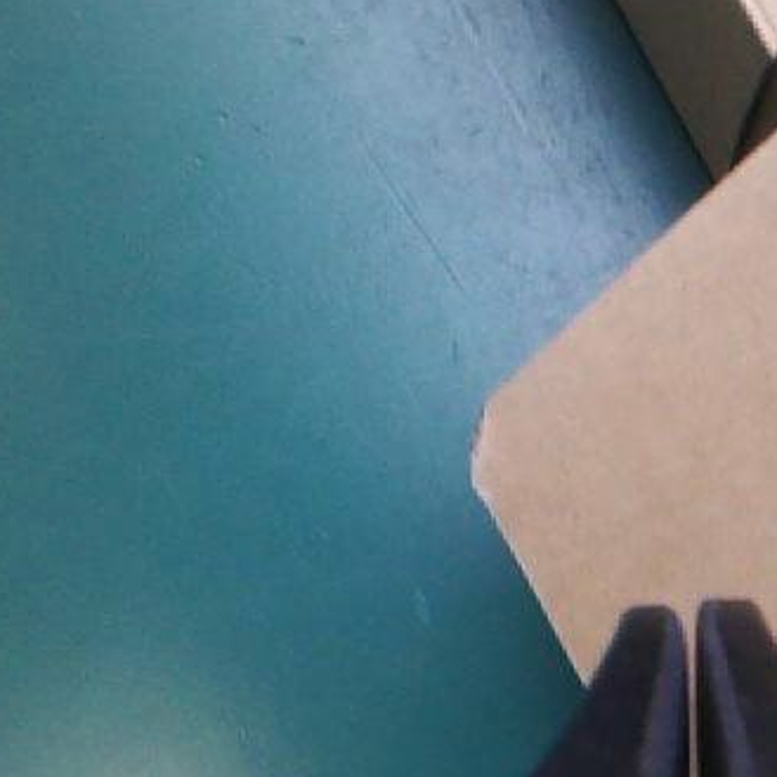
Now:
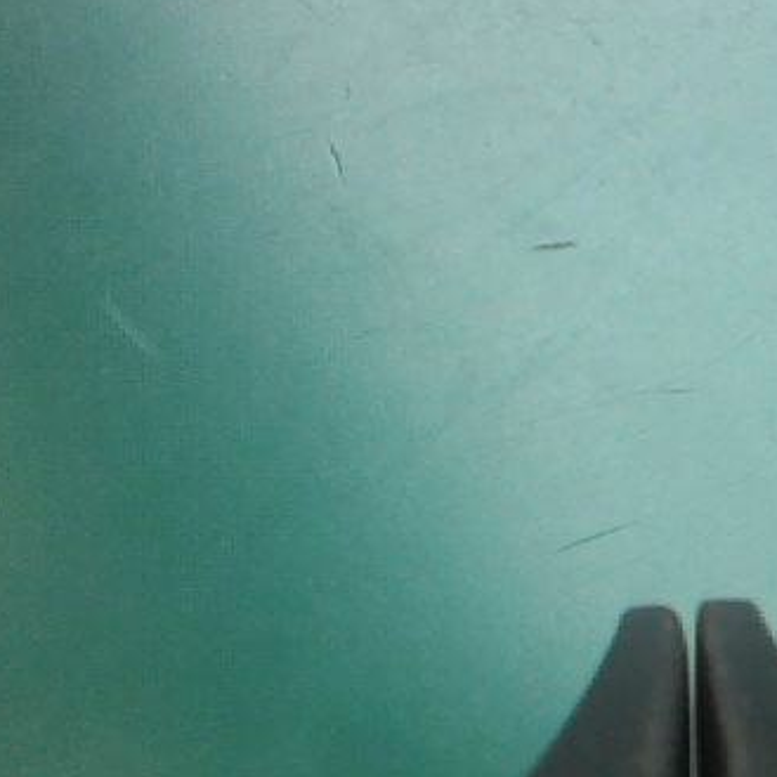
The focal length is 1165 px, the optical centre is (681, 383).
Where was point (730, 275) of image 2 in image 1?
hidden
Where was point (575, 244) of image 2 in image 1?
hidden
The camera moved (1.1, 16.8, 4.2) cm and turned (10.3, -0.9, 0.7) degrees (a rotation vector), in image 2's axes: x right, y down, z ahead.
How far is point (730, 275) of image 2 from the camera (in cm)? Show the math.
Match in image 1: hidden, so can't triangulate
Estimated depth: about 25.0 cm
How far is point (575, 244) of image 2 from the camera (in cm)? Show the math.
Match in image 1: hidden, so can't triangulate
Estimated depth: about 25.0 cm
